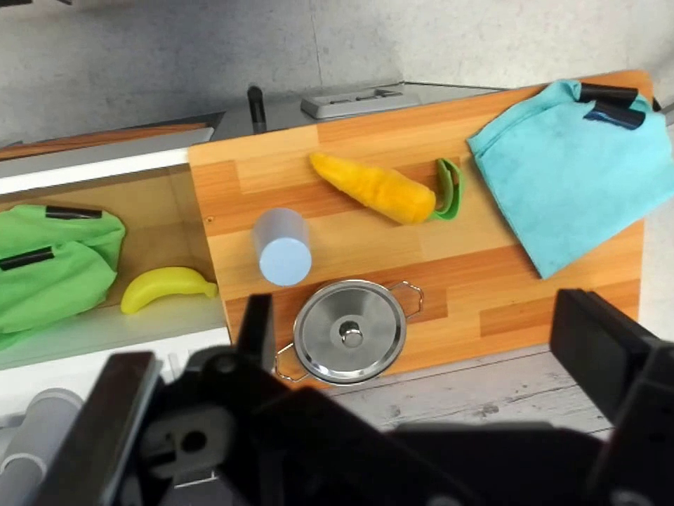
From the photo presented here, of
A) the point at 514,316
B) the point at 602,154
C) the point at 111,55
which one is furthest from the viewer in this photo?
the point at 111,55

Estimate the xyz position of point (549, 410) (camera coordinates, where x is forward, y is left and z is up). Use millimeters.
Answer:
(410, -167, -124)

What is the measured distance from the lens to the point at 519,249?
0.47 metres

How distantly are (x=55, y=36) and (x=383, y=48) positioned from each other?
0.58 meters

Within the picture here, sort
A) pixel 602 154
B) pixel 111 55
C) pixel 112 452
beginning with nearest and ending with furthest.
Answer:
pixel 112 452
pixel 602 154
pixel 111 55

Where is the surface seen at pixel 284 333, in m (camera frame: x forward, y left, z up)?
(0.473, 0.048, -0.074)

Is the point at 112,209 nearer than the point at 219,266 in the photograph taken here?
No

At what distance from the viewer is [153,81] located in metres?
0.94

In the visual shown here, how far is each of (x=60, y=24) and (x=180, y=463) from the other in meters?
1.02

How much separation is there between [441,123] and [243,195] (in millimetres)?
178

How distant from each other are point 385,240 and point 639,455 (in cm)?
38.7

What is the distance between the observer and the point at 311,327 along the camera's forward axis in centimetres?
45.7

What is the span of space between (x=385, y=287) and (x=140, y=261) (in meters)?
0.27

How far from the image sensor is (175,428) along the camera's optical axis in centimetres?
9.5

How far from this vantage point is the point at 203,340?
480 millimetres

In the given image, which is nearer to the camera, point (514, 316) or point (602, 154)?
point (602, 154)

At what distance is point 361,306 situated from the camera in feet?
1.49

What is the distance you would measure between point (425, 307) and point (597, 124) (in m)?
0.21

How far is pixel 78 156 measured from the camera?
0.48 meters

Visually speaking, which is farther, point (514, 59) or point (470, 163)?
point (514, 59)

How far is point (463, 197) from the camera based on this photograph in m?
0.45

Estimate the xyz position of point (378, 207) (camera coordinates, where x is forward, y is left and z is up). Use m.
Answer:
(0.422, -0.034, 0.037)

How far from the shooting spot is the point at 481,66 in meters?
0.99
